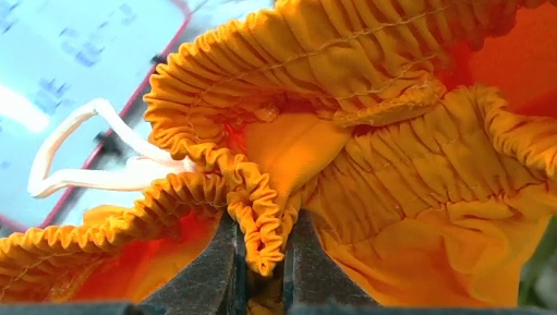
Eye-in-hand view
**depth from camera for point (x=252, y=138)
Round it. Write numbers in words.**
Thirteen centimetres.

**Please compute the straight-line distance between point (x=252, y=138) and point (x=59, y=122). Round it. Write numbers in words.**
Sixty-one centimetres.

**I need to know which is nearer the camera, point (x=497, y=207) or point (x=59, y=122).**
Point (x=497, y=207).

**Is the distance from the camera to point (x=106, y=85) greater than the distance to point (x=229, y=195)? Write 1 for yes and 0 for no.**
1

